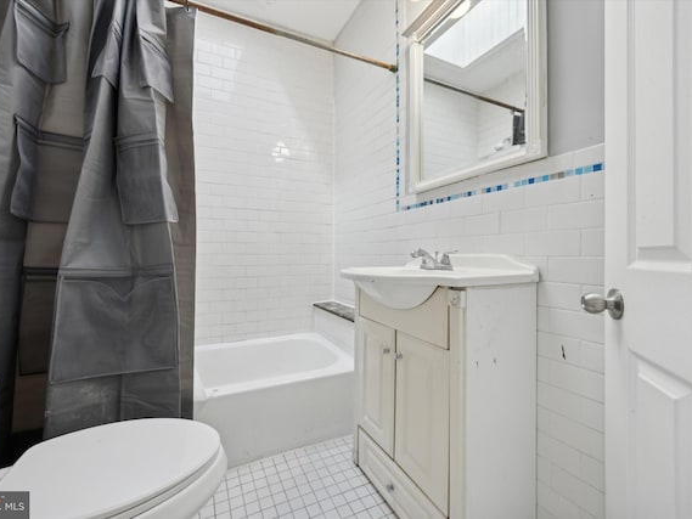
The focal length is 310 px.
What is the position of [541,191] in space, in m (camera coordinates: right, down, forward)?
(0.64, -0.22, 1.03)

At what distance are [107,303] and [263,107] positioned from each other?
179 centimetres

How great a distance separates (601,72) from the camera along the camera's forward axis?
0.89m

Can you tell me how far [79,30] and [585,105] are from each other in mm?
1678

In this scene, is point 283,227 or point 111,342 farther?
point 283,227

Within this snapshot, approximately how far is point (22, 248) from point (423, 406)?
1429 millimetres

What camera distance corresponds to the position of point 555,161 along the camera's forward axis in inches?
39.5

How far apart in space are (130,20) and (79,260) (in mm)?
887

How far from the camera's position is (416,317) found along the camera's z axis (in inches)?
41.0

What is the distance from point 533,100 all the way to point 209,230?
1.91m

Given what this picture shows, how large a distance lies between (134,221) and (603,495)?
1663mm

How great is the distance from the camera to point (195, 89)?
2.04 m

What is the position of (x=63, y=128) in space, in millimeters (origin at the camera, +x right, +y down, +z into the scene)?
(-980, -456, 1031)

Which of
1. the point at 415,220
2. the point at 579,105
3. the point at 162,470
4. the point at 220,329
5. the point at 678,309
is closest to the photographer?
the point at 678,309

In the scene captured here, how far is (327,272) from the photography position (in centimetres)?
250

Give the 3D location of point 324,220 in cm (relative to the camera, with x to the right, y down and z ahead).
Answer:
(-18, -32, 249)

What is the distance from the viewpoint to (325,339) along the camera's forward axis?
2.24m

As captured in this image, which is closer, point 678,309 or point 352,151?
point 678,309

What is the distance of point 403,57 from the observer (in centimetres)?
170

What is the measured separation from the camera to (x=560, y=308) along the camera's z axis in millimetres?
976

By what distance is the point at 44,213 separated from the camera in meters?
1.00

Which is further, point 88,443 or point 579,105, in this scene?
point 579,105

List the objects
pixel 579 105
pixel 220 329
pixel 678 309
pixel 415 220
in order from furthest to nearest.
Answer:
pixel 220 329, pixel 415 220, pixel 579 105, pixel 678 309
